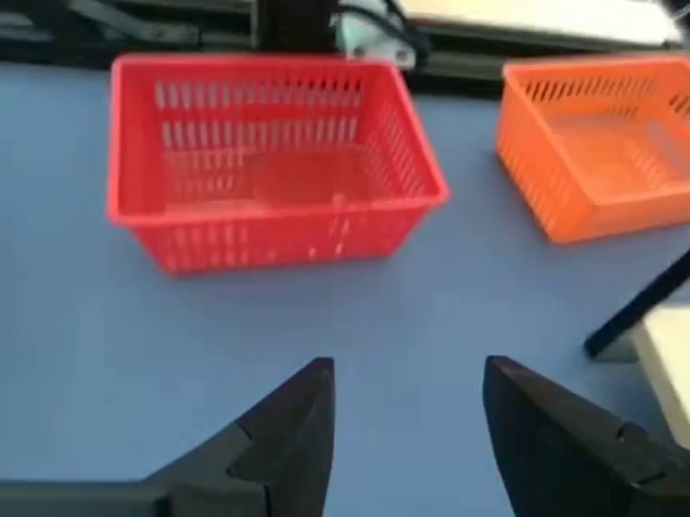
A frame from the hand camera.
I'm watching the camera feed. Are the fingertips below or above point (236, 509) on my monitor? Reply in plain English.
In the camera image, the fingertips are above point (236, 509).
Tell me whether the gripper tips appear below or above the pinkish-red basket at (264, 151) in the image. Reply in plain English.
The gripper tips appear below the pinkish-red basket at (264, 151) in the image.
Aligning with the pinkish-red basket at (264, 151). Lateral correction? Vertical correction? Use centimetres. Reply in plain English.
Needs 6.8cm left and 2.4cm up to point at the pinkish-red basket at (264, 151).
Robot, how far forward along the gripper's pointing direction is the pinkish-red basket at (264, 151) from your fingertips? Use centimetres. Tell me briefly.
21.9cm from the fingertips.
